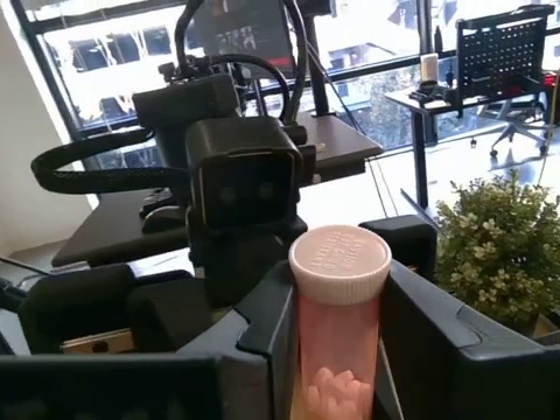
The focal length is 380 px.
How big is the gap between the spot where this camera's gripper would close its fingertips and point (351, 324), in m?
0.018

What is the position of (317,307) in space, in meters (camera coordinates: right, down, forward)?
(0.009, 0.024, 0.092)

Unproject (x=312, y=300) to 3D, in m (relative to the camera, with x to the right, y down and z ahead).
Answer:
(0.008, 0.022, 0.091)

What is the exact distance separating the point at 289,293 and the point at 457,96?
2.150 m

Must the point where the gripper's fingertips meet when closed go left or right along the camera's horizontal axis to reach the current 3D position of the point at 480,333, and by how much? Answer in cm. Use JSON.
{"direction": "right", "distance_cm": 1.7}

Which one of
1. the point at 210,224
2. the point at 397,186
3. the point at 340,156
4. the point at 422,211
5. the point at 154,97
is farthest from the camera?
the point at 397,186

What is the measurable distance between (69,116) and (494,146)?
361.7cm

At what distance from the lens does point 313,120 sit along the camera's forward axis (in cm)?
124.1

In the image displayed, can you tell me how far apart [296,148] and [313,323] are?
111mm

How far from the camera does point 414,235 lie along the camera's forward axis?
18.9cm

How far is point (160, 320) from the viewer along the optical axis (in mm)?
152

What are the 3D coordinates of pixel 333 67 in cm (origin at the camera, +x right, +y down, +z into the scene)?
(47.5, -126.8, 332.9)

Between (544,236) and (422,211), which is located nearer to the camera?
(544,236)

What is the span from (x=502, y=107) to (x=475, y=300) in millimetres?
3335

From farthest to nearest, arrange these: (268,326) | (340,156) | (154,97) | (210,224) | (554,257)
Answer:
1. (340,156)
2. (554,257)
3. (154,97)
4. (210,224)
5. (268,326)

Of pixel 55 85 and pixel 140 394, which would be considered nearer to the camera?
pixel 140 394

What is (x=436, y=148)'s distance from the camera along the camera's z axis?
353.1cm

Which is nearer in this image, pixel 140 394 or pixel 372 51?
pixel 140 394

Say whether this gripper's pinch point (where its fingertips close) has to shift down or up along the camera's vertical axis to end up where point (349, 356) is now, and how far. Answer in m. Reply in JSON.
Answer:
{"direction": "down", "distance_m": 0.020}

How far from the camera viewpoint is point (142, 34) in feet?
9.965

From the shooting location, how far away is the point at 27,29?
2941 millimetres

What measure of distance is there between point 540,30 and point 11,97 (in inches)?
139.27

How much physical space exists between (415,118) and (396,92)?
307mm

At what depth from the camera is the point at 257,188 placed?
0.568ft

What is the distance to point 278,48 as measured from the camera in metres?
0.802

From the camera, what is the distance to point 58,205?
10.906 ft

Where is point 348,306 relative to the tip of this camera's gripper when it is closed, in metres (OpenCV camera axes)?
(-0.001, 0.004, -0.018)
